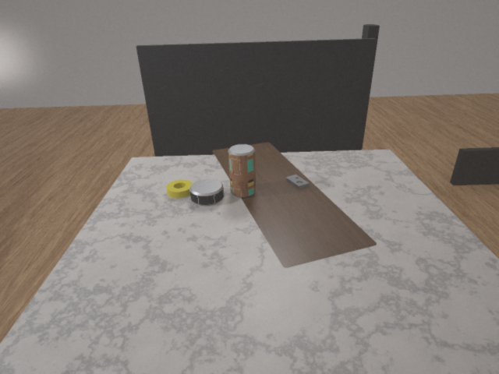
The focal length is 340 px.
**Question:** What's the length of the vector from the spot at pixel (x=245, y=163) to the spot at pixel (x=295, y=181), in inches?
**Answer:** 7 inches

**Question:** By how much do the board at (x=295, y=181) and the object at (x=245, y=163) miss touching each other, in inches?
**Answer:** 4 inches

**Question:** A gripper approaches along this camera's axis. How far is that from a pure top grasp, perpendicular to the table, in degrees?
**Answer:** 61 deg

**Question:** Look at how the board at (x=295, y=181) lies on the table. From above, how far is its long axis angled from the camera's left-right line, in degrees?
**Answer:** 61 deg

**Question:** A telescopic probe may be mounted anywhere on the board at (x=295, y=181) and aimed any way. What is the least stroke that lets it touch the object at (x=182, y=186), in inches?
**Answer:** 10 inches

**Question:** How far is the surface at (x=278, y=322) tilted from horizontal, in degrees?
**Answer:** 0 deg

